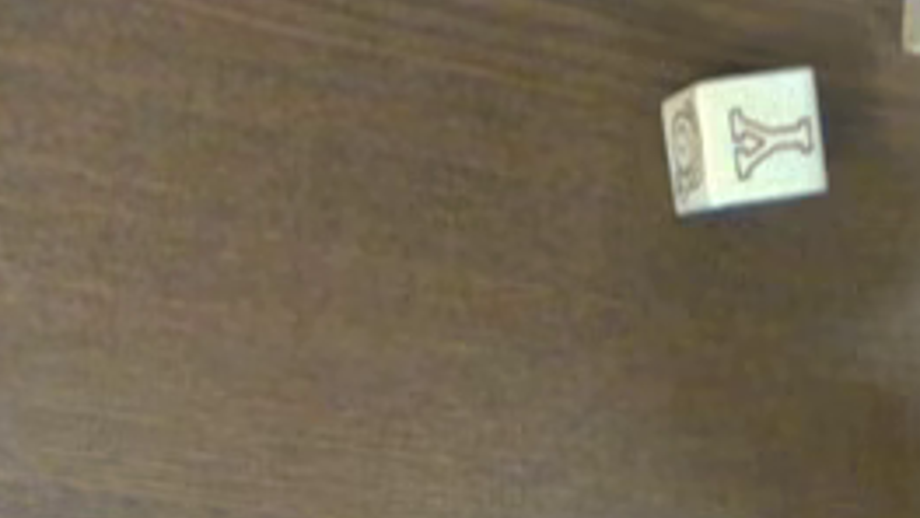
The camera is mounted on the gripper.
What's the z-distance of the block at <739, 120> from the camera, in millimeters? around 277 mm
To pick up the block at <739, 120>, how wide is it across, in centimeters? around 3.6 cm
